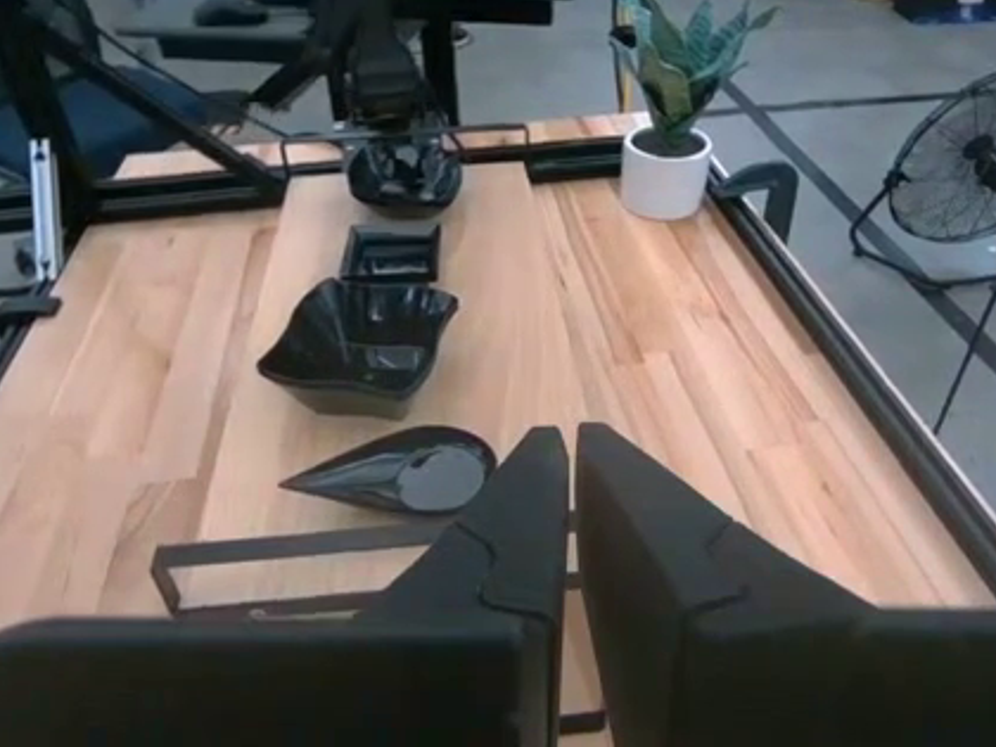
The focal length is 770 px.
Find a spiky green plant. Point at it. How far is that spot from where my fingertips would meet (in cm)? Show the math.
Where the fingertips would meet: at (571, 456), depth: about 10.9 cm
Spiky green plant: at (681, 62), depth: about 74.6 cm
Ahead = object depth - fingertip depth = 74.6 - 10.9 = 63.7 cm
Right of the fingertips: about 16.9 cm
Down from the fingertips: about -27.4 cm
Straight-line distance = sqrt(ahead^2 + right^2 + down^2) = sqrt(63.7^2 + 16.9^2 + (-27.4)^2) = 71.4 cm
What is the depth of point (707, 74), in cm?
75.4
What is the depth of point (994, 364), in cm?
191.9
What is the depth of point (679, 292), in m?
0.75
